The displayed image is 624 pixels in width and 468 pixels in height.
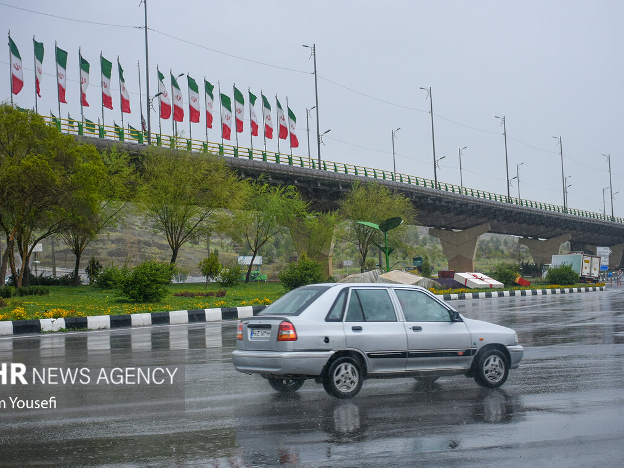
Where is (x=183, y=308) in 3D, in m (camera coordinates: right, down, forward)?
(-4.50, 2.63, 22.95)

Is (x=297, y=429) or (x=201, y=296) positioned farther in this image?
(x=201, y=296)

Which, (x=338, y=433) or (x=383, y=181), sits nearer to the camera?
(x=338, y=433)

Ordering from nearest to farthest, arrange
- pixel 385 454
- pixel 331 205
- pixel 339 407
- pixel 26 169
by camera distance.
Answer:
pixel 385 454 < pixel 339 407 < pixel 26 169 < pixel 331 205

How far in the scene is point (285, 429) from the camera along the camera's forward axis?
625 centimetres

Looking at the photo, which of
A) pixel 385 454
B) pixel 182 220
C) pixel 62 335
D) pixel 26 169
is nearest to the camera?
pixel 385 454

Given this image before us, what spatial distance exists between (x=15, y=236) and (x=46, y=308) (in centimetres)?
1183

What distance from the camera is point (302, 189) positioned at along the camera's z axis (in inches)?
2339

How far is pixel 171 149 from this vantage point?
44.3 m

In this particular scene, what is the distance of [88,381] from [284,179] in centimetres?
4715

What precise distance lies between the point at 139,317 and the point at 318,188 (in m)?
40.3

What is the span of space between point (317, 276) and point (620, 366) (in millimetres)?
19559

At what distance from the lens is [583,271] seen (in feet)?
180

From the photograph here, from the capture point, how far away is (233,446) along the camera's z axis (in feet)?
18.4

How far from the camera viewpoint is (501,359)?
8.59m

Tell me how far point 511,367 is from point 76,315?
47.5 ft

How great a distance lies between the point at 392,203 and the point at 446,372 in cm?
5194

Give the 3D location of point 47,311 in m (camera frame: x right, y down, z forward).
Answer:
(-8.01, 2.34, 19.74)

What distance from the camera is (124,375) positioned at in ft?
31.5

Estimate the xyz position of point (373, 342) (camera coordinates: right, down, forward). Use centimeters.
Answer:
(73, 129, 775)

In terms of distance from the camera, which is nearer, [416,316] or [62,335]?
[416,316]

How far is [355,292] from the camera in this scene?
8.06 meters

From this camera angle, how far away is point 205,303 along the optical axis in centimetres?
2498
